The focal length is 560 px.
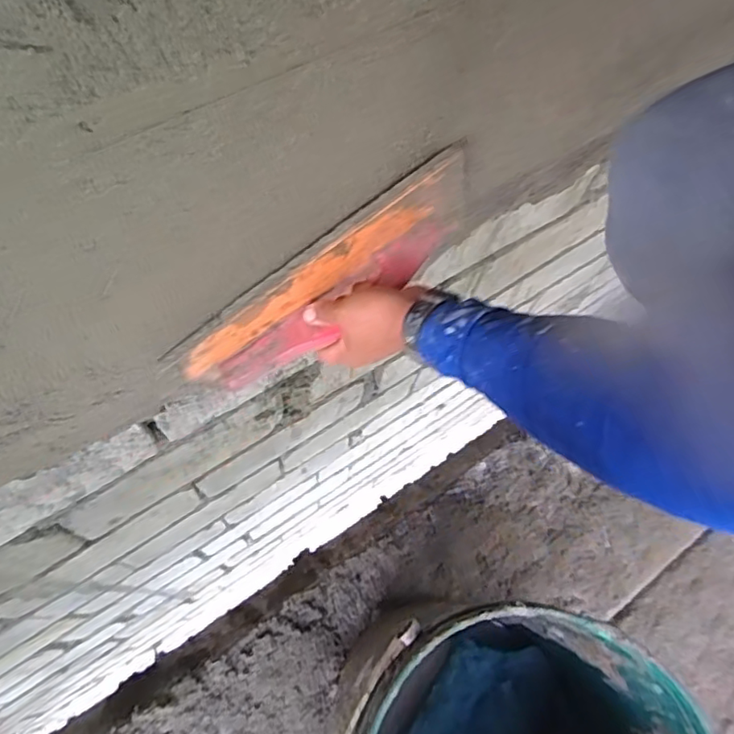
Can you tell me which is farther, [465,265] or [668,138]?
[465,265]

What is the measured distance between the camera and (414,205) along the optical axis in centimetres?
52.0

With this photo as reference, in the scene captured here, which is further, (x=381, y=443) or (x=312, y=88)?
(x=381, y=443)

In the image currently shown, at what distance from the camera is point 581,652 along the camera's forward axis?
1.201ft

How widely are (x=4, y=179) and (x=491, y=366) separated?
0.342 m

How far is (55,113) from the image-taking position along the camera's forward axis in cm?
25.4

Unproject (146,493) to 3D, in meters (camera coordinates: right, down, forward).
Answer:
(-0.387, 0.212, 0.984)

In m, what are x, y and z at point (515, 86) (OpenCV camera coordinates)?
(0.136, -0.261, 0.497)

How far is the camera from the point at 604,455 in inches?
14.75

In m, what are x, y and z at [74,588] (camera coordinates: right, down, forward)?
(-0.619, 0.453, 1.206)

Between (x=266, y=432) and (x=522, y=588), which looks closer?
(x=522, y=588)

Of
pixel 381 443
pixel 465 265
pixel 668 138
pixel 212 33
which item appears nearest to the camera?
pixel 212 33

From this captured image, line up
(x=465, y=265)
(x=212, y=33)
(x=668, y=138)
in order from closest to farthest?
(x=212, y=33)
(x=668, y=138)
(x=465, y=265)

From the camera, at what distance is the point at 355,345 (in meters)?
0.530

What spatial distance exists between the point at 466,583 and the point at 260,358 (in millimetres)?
271

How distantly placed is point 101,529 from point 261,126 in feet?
2.902

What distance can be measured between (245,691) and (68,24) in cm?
45.7

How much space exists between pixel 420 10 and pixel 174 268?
0.255 m

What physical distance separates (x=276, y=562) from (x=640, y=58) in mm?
2617

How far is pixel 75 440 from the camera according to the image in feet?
1.800

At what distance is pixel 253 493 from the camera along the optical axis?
58.78 inches

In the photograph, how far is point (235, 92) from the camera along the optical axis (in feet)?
1.015

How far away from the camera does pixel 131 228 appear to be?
35.1cm
